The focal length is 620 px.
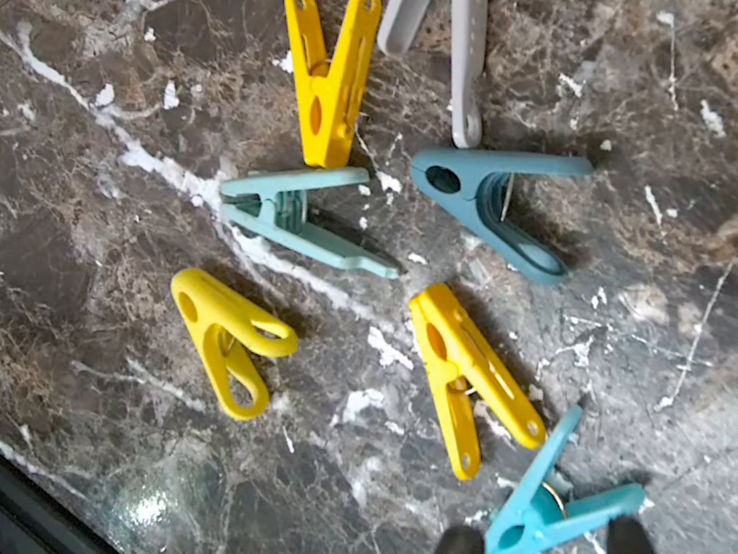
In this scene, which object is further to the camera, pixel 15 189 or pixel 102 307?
pixel 15 189

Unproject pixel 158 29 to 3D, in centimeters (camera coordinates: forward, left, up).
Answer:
(26.9, 7.9, 9.3)

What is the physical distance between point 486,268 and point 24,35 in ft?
0.81

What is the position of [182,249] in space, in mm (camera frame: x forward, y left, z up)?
(277, 69, 12)

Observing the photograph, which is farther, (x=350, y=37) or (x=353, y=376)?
(x=353, y=376)

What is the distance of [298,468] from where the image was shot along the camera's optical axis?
256 mm

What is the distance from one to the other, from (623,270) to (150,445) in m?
0.22

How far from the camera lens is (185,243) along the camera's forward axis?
27.6cm

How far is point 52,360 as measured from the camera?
0.34 meters

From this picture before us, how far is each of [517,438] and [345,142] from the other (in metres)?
0.11

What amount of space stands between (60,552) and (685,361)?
1.026 ft

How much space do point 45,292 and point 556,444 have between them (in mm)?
255

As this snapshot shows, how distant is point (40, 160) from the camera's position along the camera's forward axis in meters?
0.33

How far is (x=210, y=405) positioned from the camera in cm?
28.0

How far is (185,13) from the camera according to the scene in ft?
0.85

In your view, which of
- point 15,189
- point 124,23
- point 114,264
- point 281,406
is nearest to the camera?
point 281,406

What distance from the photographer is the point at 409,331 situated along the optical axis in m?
0.22

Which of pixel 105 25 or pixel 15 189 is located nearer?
pixel 105 25

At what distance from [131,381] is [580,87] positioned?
229 mm

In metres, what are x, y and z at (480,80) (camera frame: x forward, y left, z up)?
(0.185, -0.035, 0.057)

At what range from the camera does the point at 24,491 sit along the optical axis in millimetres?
364

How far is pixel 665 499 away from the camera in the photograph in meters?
0.17

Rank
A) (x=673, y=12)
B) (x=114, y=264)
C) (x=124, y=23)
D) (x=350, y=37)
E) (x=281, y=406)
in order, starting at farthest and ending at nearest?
(x=114, y=264) → (x=124, y=23) → (x=281, y=406) → (x=350, y=37) → (x=673, y=12)
